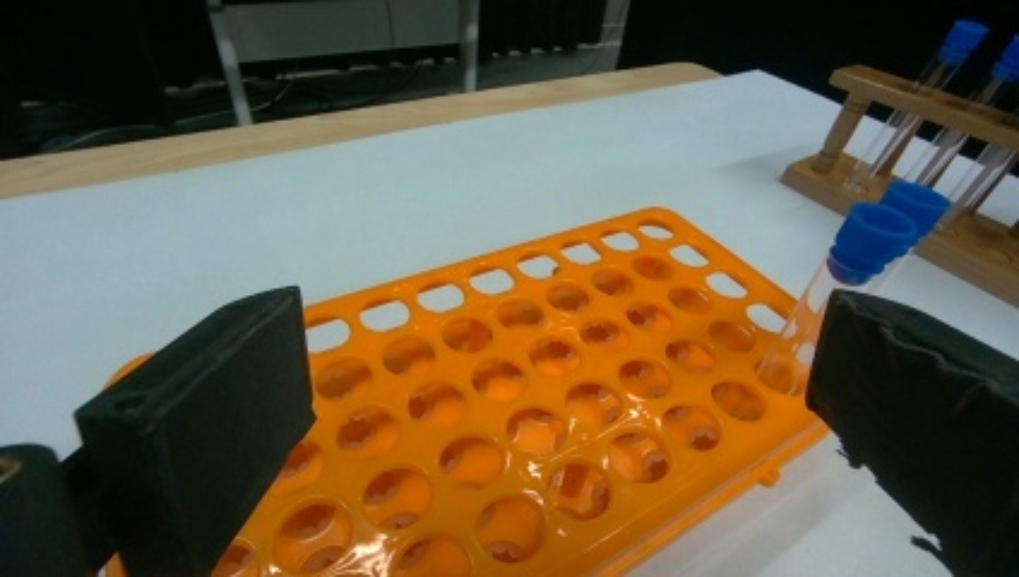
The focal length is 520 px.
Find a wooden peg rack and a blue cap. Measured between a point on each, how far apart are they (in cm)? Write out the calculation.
Wooden peg rack: pixel (974, 248), depth ~ 32.4 cm
Blue cap: pixel (914, 198), depth ~ 15.0 cm
Gap across the image ~ 17.4 cm
Depth gap = 32.4 - 15.0 = 17.4 cm
Distance = sqrt(gap across the image**2 + depth gap**2) = sqrt(17.4**2 + 17.4**2) = 24.6 cm
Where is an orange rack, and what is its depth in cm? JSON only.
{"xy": [549, 414], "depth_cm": 16.9}
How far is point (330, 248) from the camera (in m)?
0.295
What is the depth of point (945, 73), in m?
0.313
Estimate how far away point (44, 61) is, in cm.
142.5
